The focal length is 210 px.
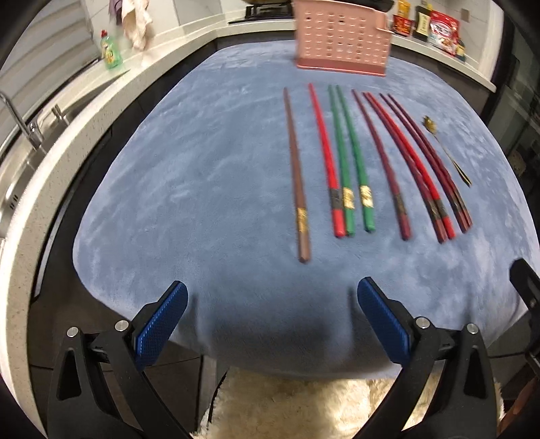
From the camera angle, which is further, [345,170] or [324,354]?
[345,170]

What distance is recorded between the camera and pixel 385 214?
150 millimetres

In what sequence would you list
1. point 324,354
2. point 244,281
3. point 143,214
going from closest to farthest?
point 324,354 < point 244,281 < point 143,214

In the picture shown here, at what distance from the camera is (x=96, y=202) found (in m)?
0.18

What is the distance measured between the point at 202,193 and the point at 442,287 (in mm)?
215

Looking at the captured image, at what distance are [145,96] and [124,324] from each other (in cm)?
44.3

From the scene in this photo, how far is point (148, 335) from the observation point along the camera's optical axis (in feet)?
0.20

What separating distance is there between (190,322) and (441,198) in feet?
0.81

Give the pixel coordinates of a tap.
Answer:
(24, 128)

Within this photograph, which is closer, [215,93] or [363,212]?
[363,212]

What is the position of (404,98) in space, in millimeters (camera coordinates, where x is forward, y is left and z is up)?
(249, -223, 200)

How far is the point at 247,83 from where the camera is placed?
275 mm

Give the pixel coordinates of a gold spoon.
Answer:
[446,152]

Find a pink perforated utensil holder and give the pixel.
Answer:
[341, 37]

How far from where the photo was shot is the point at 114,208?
6.86 inches

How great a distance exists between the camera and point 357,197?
0.523 feet

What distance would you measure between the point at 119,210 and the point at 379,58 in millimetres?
477

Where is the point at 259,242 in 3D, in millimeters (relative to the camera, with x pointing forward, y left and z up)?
(146, 8, -17)

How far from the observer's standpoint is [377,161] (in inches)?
7.01

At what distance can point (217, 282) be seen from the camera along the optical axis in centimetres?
13.4
